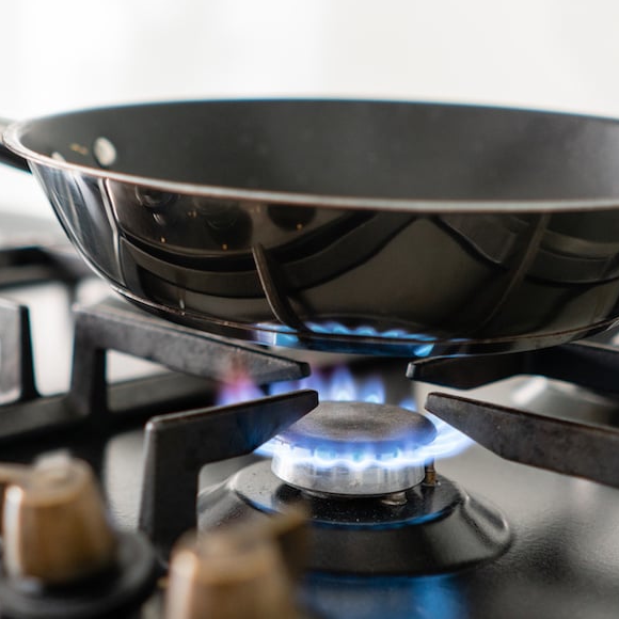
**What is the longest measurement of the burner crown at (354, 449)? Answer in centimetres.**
~5.5 cm

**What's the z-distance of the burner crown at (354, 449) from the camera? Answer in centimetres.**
~52.9 cm

